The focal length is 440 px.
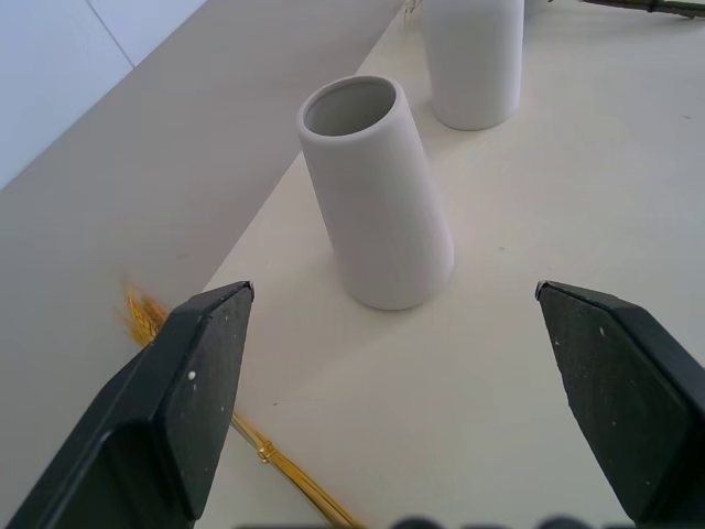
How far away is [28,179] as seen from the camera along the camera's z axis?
0.56m

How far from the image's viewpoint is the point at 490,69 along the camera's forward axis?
33.9 centimetres

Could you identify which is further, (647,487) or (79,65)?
(79,65)

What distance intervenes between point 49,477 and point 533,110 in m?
0.41

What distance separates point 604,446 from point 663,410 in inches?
0.83

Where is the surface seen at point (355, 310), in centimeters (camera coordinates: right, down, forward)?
(0.2, 3.0, 30.8)

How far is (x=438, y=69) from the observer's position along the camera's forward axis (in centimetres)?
35.0

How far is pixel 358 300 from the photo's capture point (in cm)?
30.5

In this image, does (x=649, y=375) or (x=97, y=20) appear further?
(x=97, y=20)

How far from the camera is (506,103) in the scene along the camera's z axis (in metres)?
0.37

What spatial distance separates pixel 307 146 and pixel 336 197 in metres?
0.03

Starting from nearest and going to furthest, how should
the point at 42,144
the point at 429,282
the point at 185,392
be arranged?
1. the point at 185,392
2. the point at 429,282
3. the point at 42,144

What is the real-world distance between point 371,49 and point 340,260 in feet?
1.12

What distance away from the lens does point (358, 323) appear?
30.2cm

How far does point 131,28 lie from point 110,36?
0.132 ft

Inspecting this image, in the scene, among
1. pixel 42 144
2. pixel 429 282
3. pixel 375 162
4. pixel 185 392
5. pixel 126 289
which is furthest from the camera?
pixel 42 144

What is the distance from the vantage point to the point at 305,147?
8.17 inches

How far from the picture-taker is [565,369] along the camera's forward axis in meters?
0.09

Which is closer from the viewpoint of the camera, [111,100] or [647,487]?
[647,487]

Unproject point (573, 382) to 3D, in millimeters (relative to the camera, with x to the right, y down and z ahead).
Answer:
(46, 24, 90)

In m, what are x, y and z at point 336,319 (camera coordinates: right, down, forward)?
(-0.012, 0.037, 0.308)

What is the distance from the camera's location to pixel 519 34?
332mm

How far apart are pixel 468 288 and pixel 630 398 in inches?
8.91
